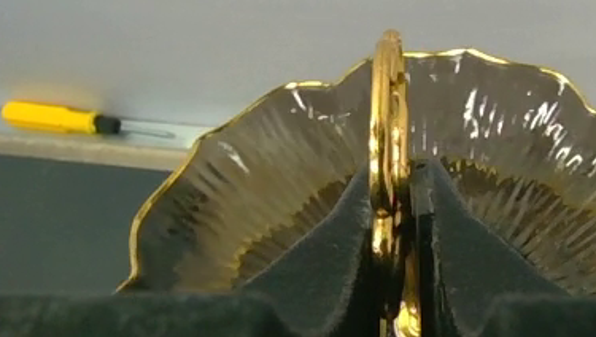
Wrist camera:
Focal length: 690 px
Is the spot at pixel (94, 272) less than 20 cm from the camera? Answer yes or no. no
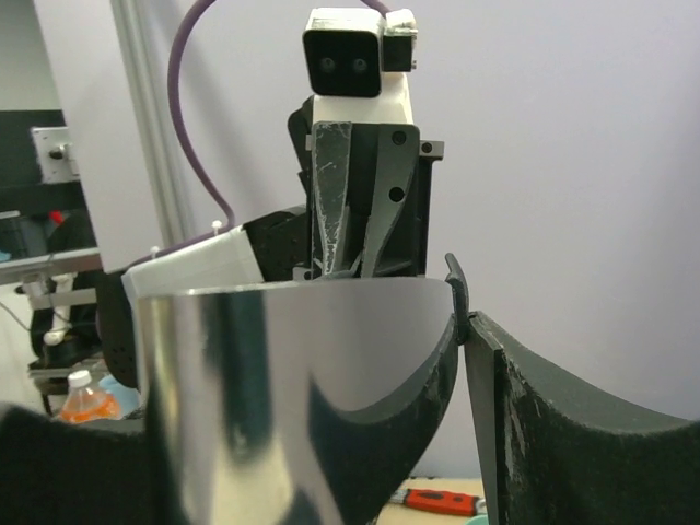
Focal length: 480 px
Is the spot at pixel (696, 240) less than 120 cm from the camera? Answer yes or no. yes
